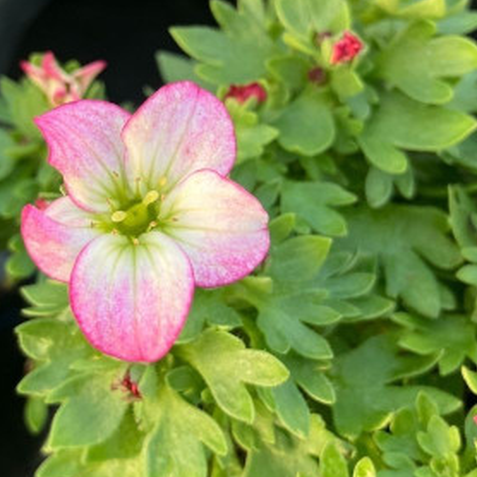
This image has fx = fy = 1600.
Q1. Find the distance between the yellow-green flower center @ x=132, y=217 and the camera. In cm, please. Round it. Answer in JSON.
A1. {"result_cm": 14}

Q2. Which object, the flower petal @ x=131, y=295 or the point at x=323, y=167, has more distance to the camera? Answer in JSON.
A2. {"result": "point at x=323, y=167"}

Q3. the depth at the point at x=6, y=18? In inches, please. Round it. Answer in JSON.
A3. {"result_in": 10}

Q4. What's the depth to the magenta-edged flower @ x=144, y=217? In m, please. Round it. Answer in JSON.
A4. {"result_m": 0.14}

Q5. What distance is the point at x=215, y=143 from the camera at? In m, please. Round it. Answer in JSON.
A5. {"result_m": 0.14}

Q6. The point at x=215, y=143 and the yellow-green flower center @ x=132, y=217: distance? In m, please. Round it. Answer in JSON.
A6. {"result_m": 0.01}

